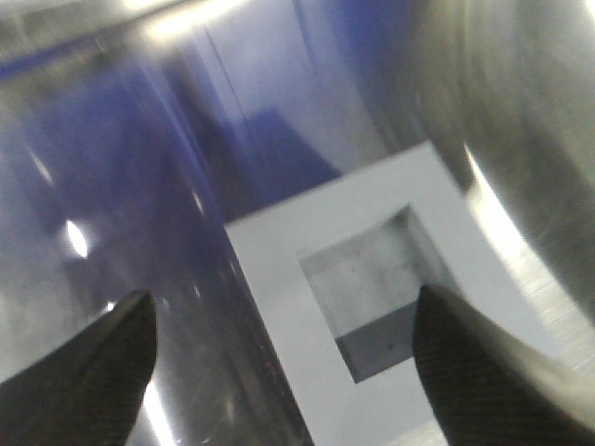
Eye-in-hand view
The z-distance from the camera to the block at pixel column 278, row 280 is 16.8 centimeters.
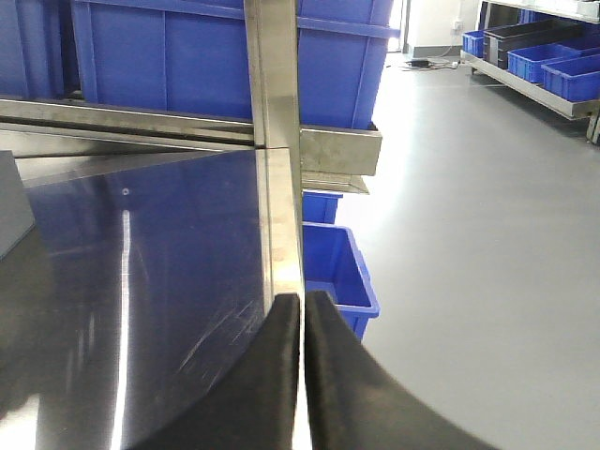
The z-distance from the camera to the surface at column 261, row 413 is 6.7 centimeters.
